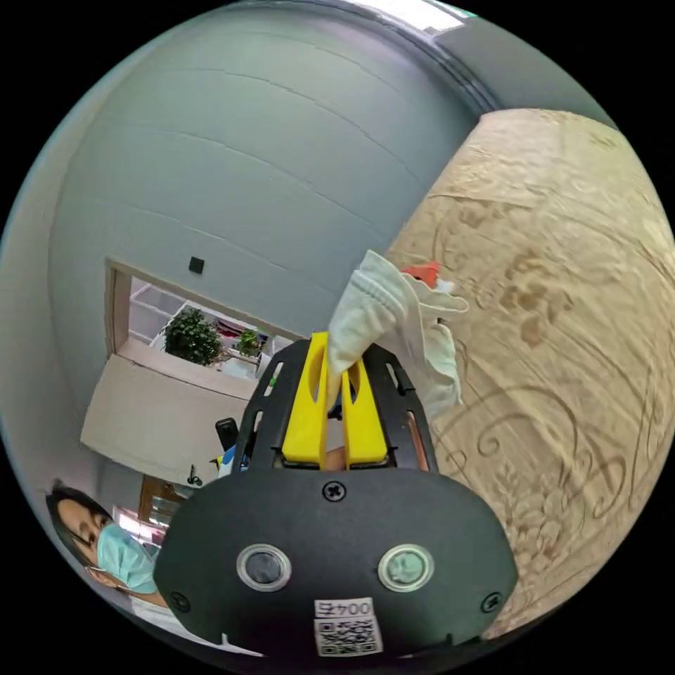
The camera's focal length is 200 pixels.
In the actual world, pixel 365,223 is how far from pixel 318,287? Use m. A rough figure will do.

about 0.8 m

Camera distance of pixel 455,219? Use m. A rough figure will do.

about 0.7 m

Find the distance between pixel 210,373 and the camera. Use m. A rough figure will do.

about 2.3 m

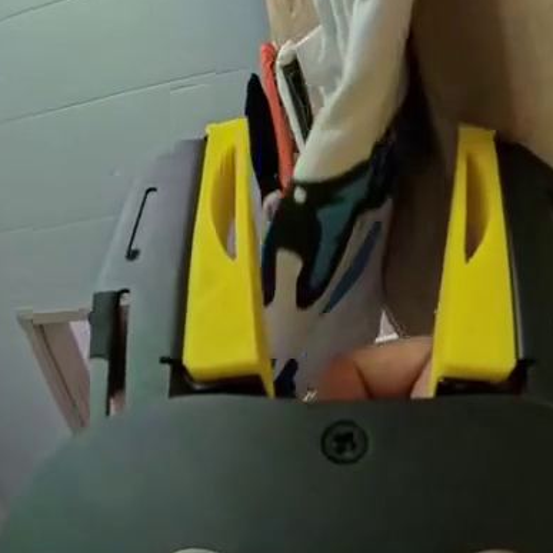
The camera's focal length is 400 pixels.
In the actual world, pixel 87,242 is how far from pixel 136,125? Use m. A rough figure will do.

about 0.8 m

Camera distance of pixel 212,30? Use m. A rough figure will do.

about 2.1 m

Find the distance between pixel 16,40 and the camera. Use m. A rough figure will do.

about 2.1 m

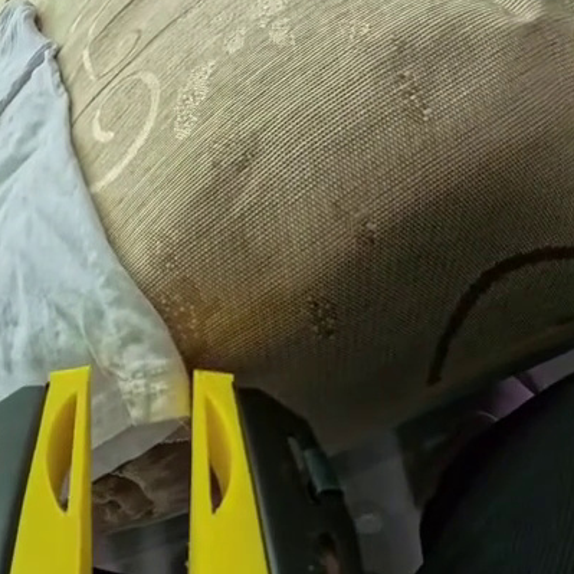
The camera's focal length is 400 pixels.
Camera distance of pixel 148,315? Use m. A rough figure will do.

about 0.2 m

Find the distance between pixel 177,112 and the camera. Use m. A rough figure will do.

about 0.3 m

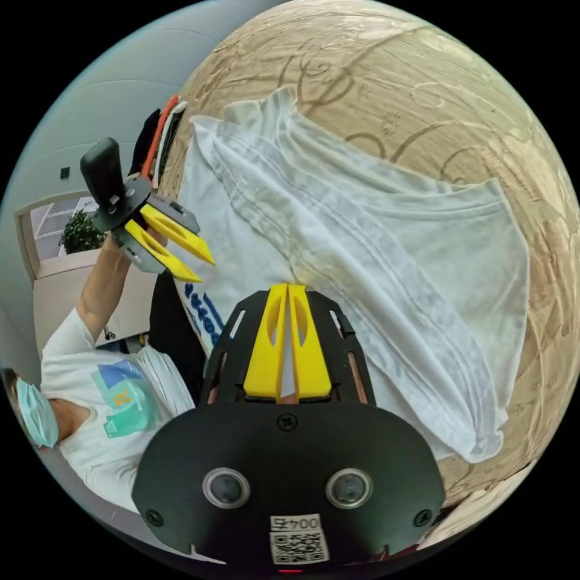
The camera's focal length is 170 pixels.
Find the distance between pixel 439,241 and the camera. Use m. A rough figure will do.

about 0.1 m

